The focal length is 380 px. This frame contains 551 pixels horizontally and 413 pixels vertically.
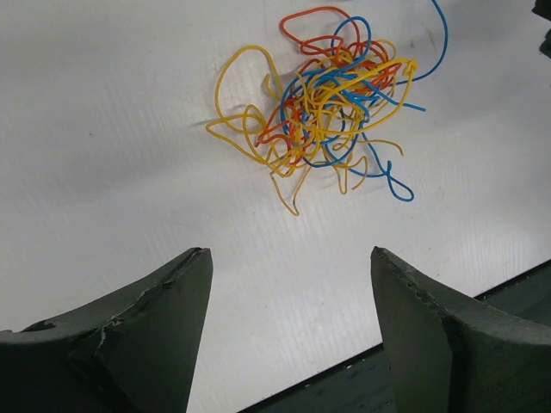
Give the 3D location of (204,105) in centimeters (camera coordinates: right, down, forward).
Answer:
(-4.3, -6.2, 23.1)

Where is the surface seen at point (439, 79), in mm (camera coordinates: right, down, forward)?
(120, -93, 268)

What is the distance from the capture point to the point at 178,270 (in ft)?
0.38

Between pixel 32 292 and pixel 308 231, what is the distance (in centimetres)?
18.2

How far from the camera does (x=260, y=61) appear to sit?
23.3 cm

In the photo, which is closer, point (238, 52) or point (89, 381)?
point (89, 381)

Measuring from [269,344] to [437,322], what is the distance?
0.23 meters

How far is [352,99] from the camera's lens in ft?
0.71

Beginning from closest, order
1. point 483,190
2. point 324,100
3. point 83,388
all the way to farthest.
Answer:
1. point 83,388
2. point 324,100
3. point 483,190

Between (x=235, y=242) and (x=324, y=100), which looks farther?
(x=235, y=242)

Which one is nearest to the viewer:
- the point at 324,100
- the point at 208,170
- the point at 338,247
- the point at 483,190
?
the point at 324,100

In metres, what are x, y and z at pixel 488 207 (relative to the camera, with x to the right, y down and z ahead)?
(0.185, 0.001, 0.313)

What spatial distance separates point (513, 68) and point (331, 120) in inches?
6.25

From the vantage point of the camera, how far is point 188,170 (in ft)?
0.79

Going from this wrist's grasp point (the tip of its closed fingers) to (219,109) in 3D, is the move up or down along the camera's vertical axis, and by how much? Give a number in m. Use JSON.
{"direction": "up", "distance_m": 0.080}

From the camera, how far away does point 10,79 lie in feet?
0.66

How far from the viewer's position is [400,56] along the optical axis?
10.06 inches

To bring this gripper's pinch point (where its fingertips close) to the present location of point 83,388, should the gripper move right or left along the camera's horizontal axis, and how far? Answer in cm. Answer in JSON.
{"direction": "left", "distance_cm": 3.8}

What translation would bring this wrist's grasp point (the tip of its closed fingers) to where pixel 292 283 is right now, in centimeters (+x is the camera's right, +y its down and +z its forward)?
(0.7, 3.8, 13.3)

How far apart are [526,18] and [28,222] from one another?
372 mm

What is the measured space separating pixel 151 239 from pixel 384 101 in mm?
184

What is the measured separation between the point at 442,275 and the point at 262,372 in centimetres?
17.5

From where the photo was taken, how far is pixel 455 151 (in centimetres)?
28.9

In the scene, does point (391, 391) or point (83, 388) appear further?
point (391, 391)

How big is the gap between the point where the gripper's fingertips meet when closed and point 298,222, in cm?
12.1

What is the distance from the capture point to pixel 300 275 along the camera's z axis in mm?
282

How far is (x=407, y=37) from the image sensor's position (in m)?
0.25
